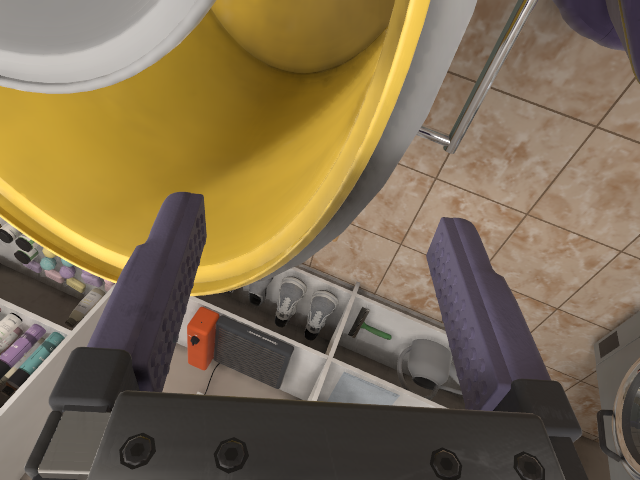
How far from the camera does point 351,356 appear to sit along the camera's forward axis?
7.063 feet

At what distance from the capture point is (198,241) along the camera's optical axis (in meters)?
0.120

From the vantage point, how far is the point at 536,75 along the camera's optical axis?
3.777 ft

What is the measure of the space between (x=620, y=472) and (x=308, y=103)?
5.107 ft

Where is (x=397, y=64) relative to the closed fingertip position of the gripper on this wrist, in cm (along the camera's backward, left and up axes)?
(1.0, -2.1, 4.5)

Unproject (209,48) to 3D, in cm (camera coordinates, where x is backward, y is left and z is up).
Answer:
(-39.2, 10.1, 17.5)

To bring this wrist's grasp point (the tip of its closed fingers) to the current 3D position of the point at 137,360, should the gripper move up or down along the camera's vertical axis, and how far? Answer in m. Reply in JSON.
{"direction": "down", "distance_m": 0.027}

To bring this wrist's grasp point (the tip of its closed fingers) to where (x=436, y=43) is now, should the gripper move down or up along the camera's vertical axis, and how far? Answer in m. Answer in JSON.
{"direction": "up", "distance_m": 0.058}

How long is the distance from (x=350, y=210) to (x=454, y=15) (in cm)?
8.8

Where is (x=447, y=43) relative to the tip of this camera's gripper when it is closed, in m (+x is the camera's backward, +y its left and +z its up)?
(-0.006, -0.040, 0.058)

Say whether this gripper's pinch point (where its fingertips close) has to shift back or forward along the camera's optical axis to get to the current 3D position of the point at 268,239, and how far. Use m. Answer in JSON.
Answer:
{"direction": "forward", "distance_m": 0.080}

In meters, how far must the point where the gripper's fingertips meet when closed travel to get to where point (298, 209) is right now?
0.068

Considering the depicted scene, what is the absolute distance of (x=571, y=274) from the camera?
1529 millimetres

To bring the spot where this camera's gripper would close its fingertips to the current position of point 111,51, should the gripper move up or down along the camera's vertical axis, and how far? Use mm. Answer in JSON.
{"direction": "up", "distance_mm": 52}

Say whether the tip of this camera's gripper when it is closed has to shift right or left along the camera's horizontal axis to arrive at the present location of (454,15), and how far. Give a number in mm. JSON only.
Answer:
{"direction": "right", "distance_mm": 40}

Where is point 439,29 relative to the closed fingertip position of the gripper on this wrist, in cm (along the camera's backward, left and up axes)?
(-0.4, -3.7, 6.1)

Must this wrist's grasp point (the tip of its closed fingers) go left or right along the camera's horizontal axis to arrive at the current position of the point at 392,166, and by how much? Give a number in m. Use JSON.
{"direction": "right", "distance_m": 0.029}

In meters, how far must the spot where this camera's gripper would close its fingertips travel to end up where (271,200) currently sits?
0.131
